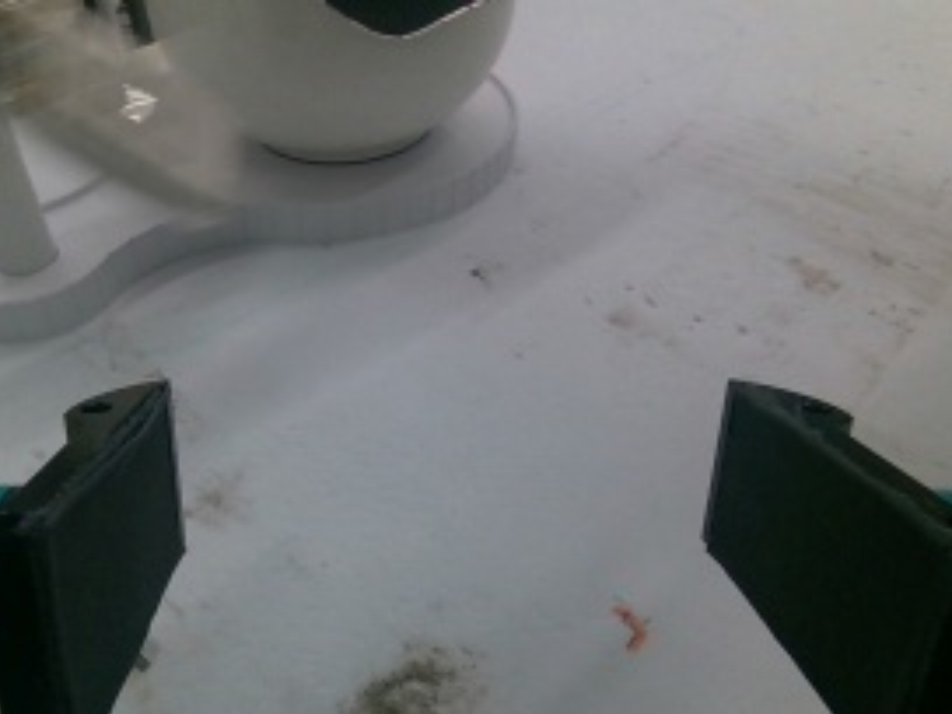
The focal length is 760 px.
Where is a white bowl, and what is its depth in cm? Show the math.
Location: (337, 92)
Edge pixels: (194, 80), (484, 80)
Size in pixels = 484 - 194 = 290 px
Physical size ≈ 10.5 cm
Distance from the camera = focal length × physical size / size in pixels = 760 × 10.5 / 290 = 27.5 cm
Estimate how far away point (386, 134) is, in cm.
27.8
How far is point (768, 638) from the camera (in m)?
0.171
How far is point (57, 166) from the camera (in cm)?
31.7
